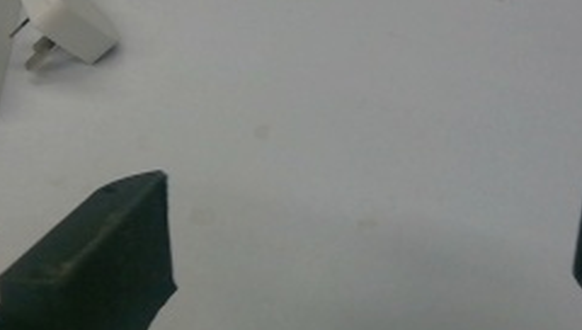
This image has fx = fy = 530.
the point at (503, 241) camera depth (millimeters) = 178
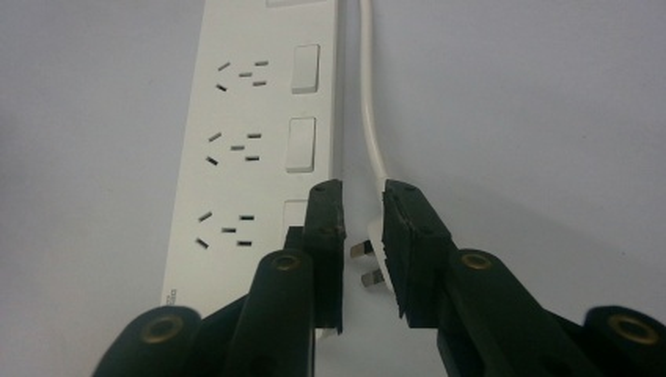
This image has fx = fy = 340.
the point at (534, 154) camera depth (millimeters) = 171
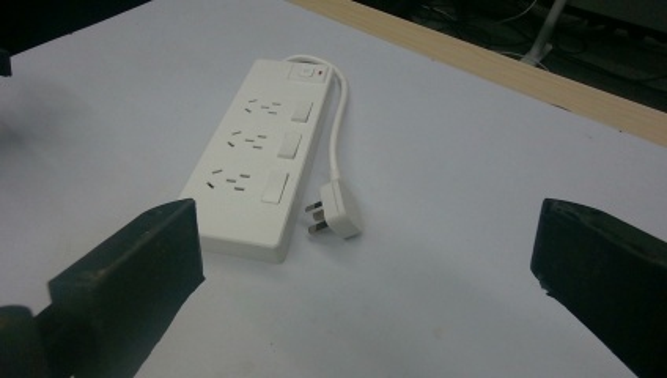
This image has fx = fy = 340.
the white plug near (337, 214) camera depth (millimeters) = 235
